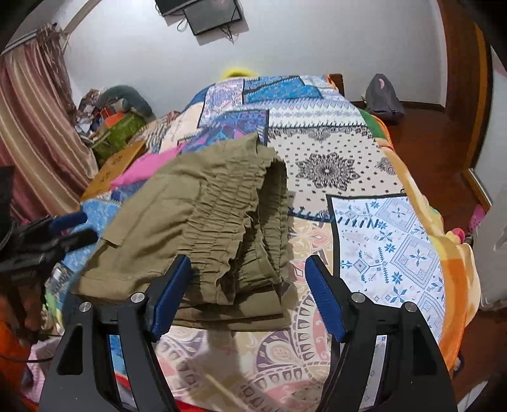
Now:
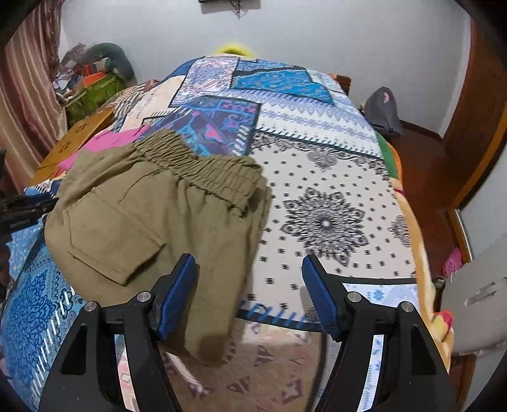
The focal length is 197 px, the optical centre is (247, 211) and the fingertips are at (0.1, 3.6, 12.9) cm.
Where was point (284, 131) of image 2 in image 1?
[288, 124]
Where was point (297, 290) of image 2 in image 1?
[310, 201]
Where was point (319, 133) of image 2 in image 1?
[314, 120]
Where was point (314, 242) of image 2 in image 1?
[319, 180]
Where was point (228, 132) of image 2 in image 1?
[250, 132]
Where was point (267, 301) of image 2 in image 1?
[292, 206]
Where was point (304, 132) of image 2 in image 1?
[303, 121]
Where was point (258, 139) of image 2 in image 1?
[271, 132]
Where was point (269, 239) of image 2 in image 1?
[288, 181]
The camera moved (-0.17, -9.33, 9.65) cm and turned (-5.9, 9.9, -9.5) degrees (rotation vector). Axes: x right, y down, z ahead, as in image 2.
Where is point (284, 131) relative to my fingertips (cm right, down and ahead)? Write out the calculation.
In image 1: (288, 124)
Lens distortion: too large to triangulate
Depth by eye ≈ 29.3 cm
Right of the camera ≈ 5.8 cm
Down from the camera ≈ -12.8 cm
From the fingertips = (right, down, depth) − fingertips = (5.8, -12.8, 29.3) − (0.1, 3.6, 12.9) = (5.7, -16.4, 16.4) cm
Would closing now pinch that exact spot? no
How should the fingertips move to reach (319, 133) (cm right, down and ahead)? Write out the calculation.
In image 1: (314, 120)
Lens distortion: too large to triangulate
Depth by eye ≈ 29.3 cm
Right of the camera ≈ 12.0 cm
Down from the camera ≈ -12.9 cm
From the fingertips = (right, down, depth) − fingertips = (12.0, -12.9, 29.3) − (0.1, 3.6, 12.9) = (11.9, -16.5, 16.4) cm
Would closing now pinch that exact spot? no
